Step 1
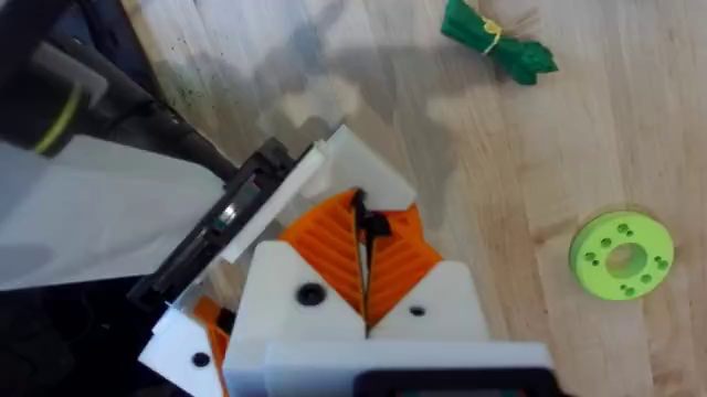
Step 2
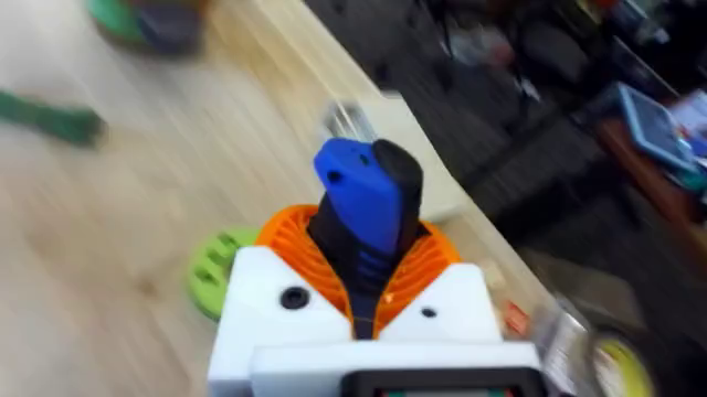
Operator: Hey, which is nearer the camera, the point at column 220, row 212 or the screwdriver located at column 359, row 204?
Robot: the screwdriver located at column 359, row 204
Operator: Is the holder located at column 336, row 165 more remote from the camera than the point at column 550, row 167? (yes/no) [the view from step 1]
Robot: no
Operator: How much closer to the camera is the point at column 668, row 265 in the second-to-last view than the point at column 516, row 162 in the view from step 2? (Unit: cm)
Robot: 193.9 cm
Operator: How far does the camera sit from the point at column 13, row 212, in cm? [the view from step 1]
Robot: 12.6 cm
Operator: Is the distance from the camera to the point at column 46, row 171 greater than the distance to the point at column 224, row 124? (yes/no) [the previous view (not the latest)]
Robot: no
